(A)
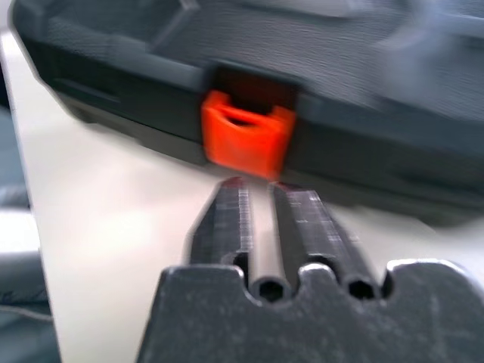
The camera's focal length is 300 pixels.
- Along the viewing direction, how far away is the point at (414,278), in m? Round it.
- About 0.05 m.
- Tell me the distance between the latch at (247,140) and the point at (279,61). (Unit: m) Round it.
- About 0.03 m.
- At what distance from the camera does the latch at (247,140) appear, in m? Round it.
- About 0.11 m.
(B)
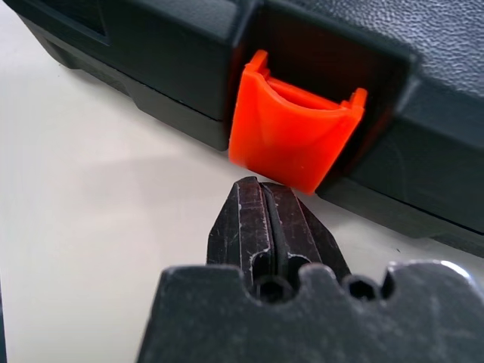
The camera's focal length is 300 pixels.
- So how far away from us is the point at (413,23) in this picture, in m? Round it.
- About 0.06 m.
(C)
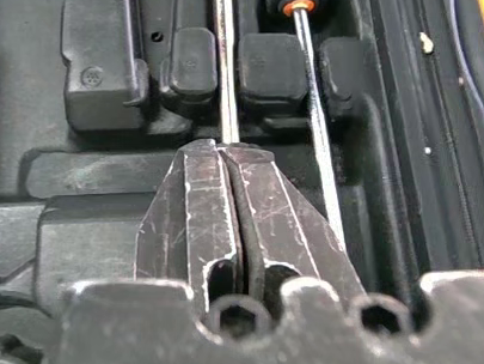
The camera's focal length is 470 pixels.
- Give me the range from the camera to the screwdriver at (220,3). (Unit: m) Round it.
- About 0.13 m.
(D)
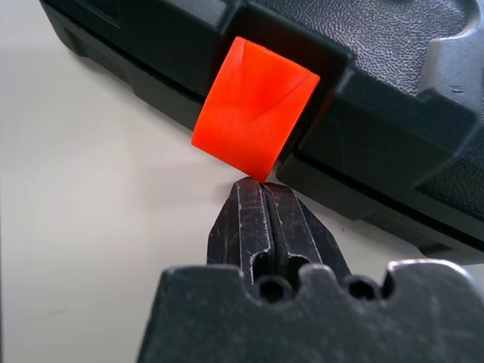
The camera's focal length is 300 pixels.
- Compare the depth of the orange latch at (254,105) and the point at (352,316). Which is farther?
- The orange latch at (254,105).
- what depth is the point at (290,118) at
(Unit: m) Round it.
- About 0.08 m.
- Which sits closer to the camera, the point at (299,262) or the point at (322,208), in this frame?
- The point at (299,262).
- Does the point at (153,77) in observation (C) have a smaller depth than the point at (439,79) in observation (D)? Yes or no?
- No.
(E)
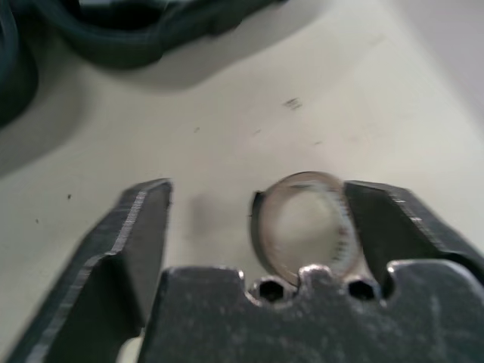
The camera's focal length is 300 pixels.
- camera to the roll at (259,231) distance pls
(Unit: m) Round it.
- About 0.12 m.
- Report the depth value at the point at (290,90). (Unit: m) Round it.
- About 0.15 m.
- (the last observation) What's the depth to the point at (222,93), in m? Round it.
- About 0.14 m.
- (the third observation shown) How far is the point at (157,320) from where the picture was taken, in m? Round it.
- About 0.05 m.
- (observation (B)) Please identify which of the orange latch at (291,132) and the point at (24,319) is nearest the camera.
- The orange latch at (291,132).
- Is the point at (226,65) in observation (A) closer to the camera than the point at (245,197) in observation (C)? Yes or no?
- No.
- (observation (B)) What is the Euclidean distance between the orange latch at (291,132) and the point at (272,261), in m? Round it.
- About 0.03 m.
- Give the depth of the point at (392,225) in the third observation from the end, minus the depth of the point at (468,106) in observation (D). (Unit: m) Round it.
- 0.04 m.
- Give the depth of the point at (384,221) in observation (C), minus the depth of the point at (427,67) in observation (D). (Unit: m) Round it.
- 0.04 m.
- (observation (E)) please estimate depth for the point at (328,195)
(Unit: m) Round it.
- About 0.13 m.
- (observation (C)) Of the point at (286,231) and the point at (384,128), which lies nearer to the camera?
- The point at (286,231).
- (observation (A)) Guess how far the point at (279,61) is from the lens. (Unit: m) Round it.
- About 0.10 m.
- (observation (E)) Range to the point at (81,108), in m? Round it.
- About 0.13 m.
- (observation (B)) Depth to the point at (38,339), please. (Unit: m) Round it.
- About 0.09 m.
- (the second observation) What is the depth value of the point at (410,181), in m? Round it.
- About 0.07 m.
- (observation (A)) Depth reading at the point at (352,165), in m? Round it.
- About 0.11 m.
